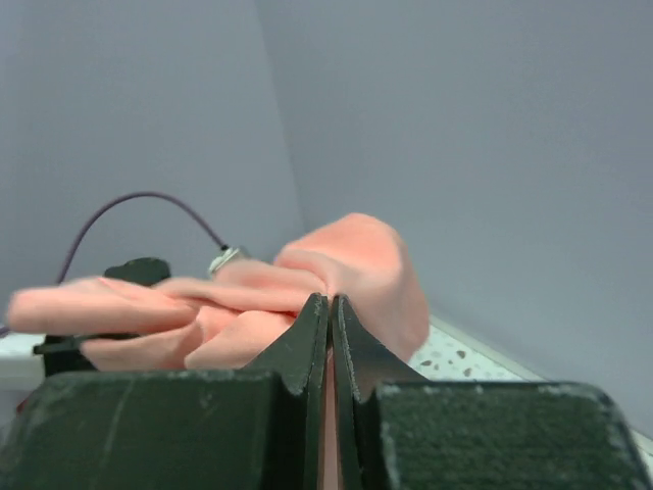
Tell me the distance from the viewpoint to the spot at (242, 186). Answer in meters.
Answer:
About 0.932 meters.
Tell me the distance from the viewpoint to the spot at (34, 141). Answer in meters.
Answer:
About 0.646 meters.
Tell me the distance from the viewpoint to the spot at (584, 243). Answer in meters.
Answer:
About 0.530 meters.
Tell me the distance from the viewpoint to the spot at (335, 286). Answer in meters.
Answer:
About 0.155 meters.
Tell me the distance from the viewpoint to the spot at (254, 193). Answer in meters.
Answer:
About 0.960 meters.
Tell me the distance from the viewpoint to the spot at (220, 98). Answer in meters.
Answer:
About 0.820 meters.
